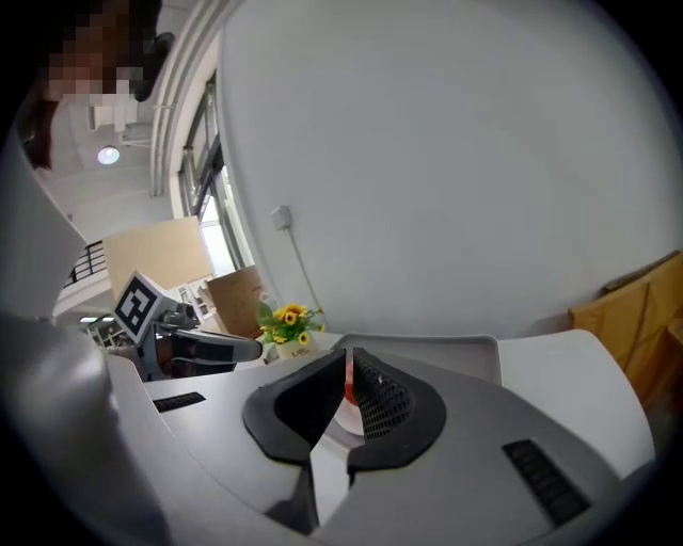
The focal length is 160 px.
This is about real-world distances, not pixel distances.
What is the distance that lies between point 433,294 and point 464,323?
0.142 metres

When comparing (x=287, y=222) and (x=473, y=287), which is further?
(x=287, y=222)

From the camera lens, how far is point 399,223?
44.6cm

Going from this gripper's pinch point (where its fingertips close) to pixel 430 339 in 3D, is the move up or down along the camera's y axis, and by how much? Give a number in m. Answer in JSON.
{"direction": "down", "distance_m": 0.096}

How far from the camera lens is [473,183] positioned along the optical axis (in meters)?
0.314

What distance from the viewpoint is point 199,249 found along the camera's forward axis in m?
1.271

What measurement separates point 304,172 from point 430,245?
515 millimetres

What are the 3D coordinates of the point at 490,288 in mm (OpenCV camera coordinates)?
(403, 49, 364)

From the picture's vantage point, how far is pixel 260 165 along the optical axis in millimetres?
646

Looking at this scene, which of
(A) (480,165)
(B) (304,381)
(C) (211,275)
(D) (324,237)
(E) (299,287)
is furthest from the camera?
(C) (211,275)

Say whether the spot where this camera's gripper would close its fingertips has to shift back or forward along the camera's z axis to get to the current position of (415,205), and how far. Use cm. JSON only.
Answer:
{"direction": "forward", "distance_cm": 30.0}

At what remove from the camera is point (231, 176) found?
768mm

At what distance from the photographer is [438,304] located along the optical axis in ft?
1.505

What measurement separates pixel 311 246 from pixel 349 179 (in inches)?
11.89

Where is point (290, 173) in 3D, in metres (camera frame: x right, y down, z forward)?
(-0.230, -0.399, 0.576)

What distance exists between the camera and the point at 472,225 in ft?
1.145

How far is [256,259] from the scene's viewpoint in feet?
2.810

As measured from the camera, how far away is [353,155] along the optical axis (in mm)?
438

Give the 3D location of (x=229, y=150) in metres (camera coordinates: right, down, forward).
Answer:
(-0.724, -0.743, 0.720)

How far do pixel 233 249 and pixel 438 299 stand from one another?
1940 mm

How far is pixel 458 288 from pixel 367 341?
303 mm

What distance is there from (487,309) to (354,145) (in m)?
0.641

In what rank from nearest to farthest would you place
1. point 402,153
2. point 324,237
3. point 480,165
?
point 480,165 < point 402,153 < point 324,237

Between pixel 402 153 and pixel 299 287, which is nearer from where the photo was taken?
pixel 402 153

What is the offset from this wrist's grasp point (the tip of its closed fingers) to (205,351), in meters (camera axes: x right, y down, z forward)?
(-0.150, 0.036, 0.026)

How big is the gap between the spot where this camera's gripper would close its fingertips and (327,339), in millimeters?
475

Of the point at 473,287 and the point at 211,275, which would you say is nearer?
the point at 473,287
